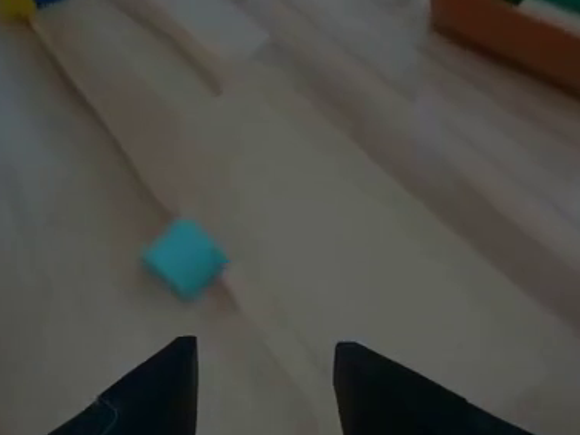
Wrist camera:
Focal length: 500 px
The lateral offset of the light-blue block at x=183, y=259 from the gripper fingertips is 3 cm to the left.
The remaining forward travel before the fingers are even with the light-blue block at x=183, y=259 is 14 cm.
